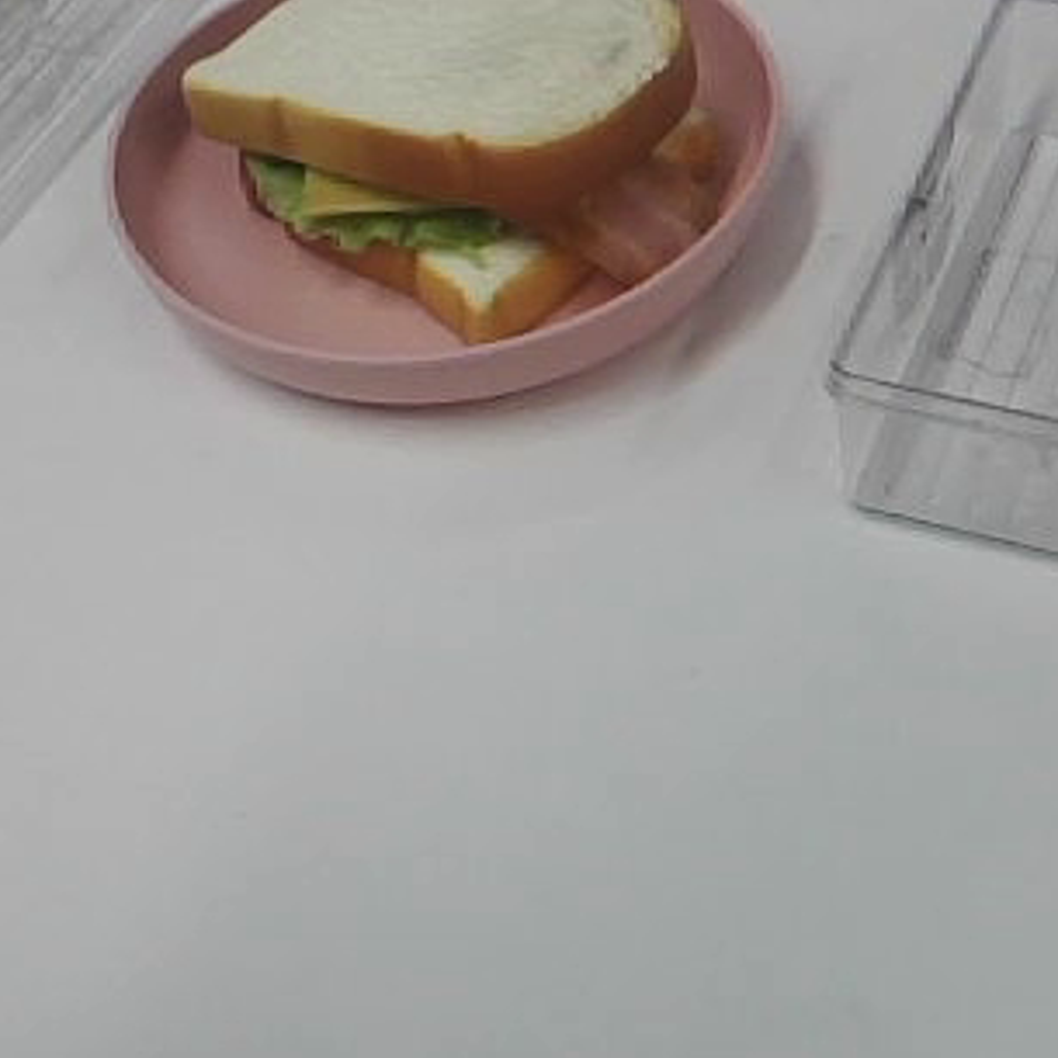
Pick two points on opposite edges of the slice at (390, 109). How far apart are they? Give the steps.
Physical size: about 14.6 cm
Edge pixels: (189, 109), (685, 109)
Apparent size = 685 - 189 = 496 px
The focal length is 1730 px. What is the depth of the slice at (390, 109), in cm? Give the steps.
Distance from the camera = focal length * physical size / apparent size = 1730 * 14.6 / 496 = 50.9 cm
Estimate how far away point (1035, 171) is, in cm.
54.1
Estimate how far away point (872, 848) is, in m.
0.407
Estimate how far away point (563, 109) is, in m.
0.478
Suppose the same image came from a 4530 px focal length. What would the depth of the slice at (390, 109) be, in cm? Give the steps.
Distance from the camera = focal length * physical size / apparent size = 4530 * 14.6 / 496 = 133.3 cm
